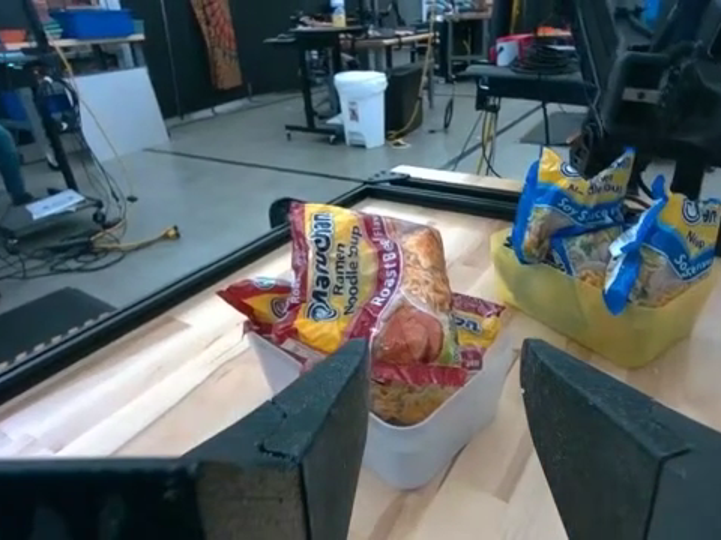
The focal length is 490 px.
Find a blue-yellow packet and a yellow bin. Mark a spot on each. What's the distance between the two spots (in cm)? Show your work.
Blue-yellow packet: at (663, 252), depth ~ 38.5 cm
Yellow bin: at (630, 336), depth ~ 40.1 cm
Difference in the image plane ~ 7.1 cm
Depth difference = 40.1 - 38.5 = 1.6 cm
Total distance = sqrt(difference in the image plane**2 + depth difference**2) = sqrt(7.1**2 + 1.6**2) = 7.3 cm
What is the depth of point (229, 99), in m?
6.038
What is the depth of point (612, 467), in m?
0.069
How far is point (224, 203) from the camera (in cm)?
335.6
